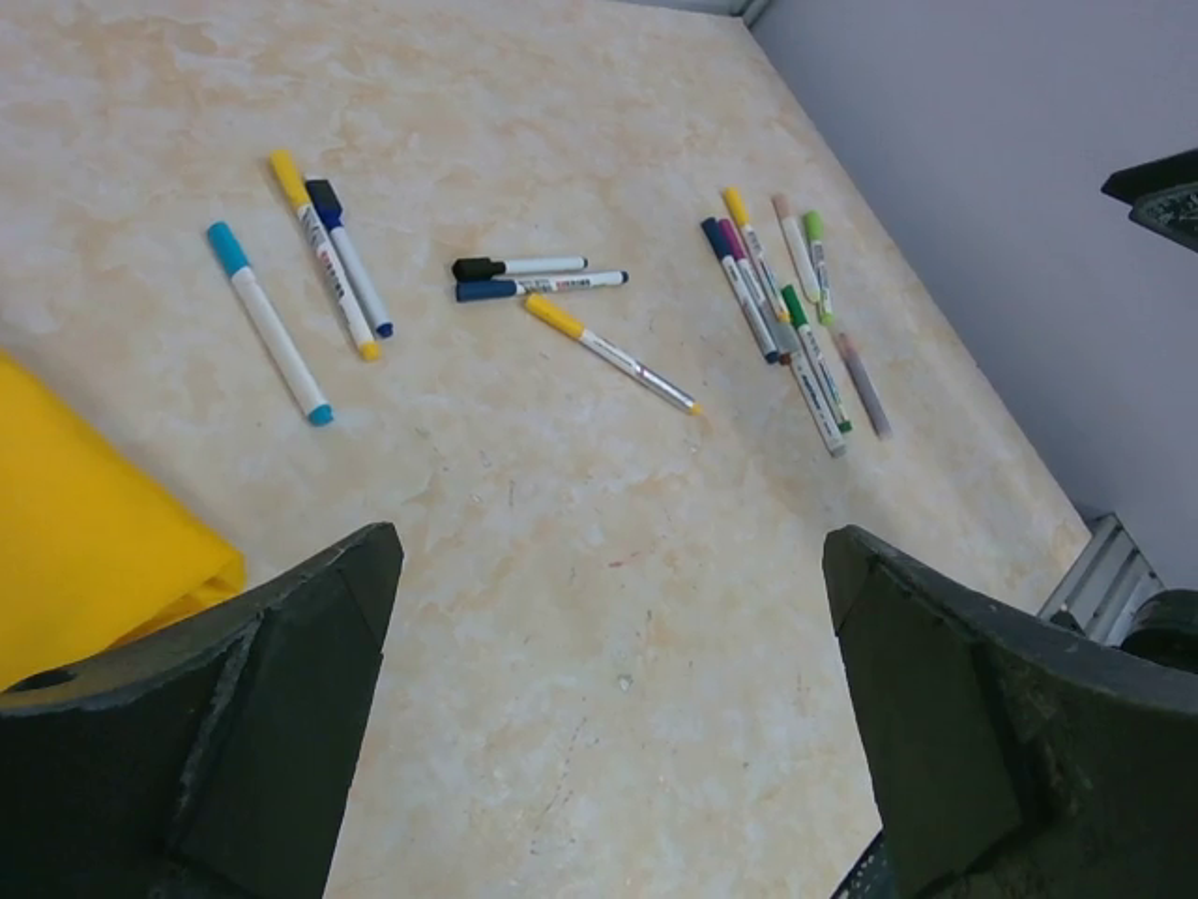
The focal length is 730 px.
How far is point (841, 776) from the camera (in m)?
0.451
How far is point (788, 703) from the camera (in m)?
0.455
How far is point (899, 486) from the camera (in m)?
0.615
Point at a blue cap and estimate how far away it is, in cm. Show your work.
Location: (227, 248)
Endpoints: (212, 224), (238, 268)
Span in pixels = √((238 − 212)² + (268 − 224)²) = 51 px
Actual span ≈ 2.8 cm
Distance = focal length × actual span ÷ span in pixels = 730 × 2.8 ÷ 51 = 40.1 cm
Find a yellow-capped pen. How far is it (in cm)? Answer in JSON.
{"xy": [281, 160], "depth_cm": 41.9}
